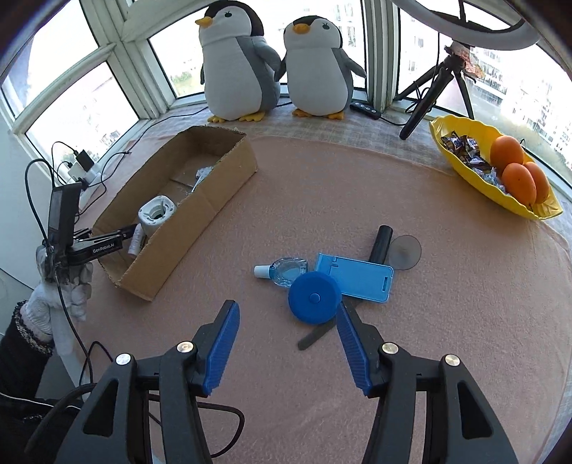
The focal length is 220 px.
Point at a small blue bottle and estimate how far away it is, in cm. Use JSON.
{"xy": [285, 271], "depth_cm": 22.4}
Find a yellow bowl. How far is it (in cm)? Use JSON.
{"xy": [442, 126], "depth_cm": 26.3}
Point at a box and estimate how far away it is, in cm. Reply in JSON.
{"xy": [169, 171], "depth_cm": 34.5}
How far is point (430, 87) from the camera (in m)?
0.225
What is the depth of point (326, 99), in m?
0.329
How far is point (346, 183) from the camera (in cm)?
27.9
